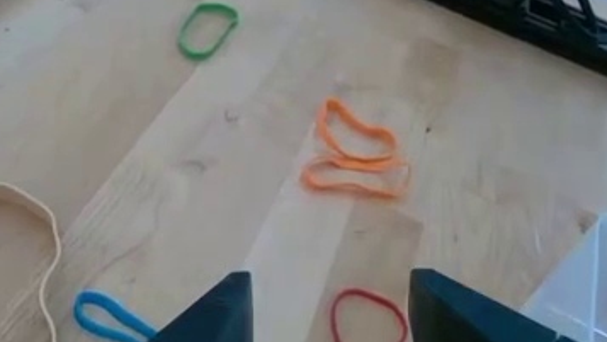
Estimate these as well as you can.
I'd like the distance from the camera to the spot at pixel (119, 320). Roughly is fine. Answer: 27 cm
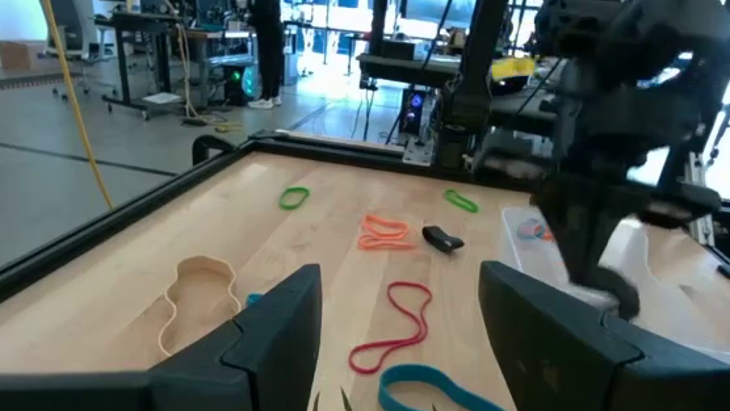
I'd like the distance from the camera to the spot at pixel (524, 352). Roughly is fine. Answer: 8 cm
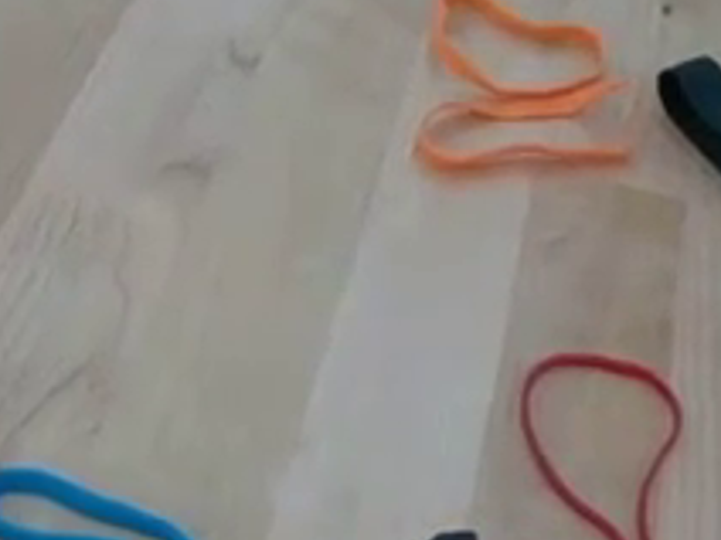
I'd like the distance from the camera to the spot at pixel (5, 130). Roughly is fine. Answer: 35 cm
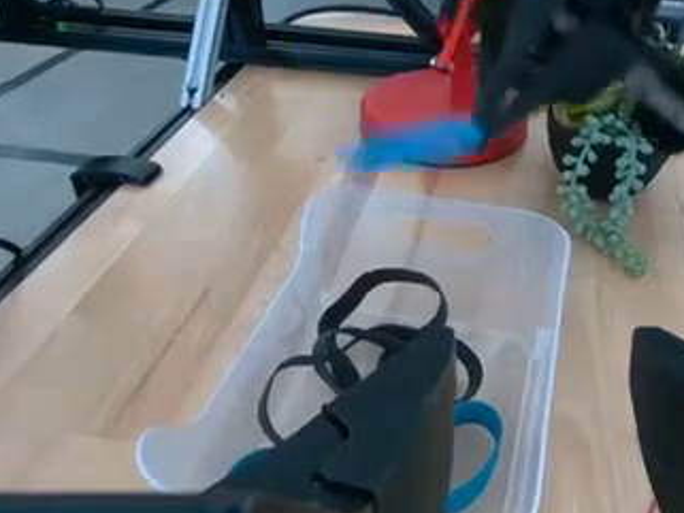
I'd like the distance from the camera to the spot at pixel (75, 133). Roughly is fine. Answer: 241 cm
